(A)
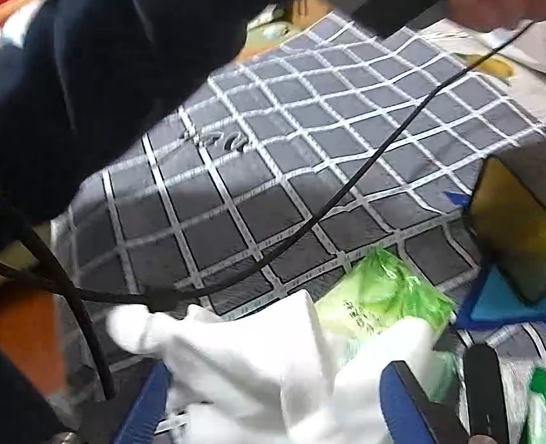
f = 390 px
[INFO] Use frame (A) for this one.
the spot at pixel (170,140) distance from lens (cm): 31.4
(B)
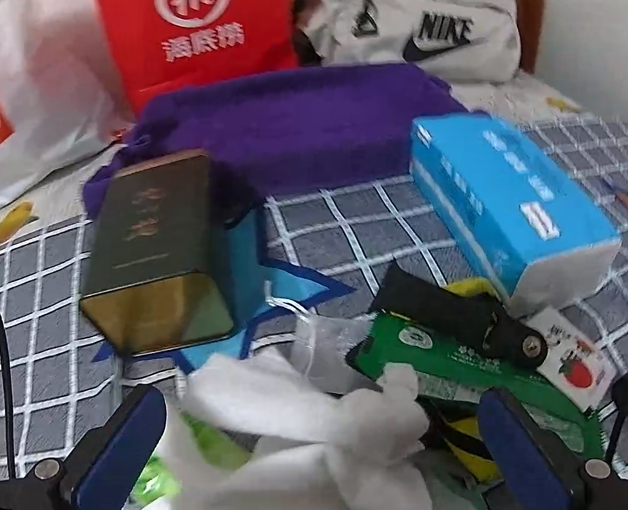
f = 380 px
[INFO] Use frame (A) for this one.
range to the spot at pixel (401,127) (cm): 30.6
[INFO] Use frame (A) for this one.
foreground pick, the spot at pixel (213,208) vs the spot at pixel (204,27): spot at pixel (204,27)
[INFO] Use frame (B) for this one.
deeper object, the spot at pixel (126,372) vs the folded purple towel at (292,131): folded purple towel at (292,131)
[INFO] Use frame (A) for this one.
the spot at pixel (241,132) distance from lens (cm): 30.8
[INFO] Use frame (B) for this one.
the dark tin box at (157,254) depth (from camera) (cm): 18.0
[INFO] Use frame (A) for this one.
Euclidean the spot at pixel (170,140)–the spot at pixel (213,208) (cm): 9.2
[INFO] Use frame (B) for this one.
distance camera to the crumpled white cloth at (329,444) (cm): 11.0
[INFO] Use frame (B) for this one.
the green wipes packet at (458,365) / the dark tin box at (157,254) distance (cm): 15.3
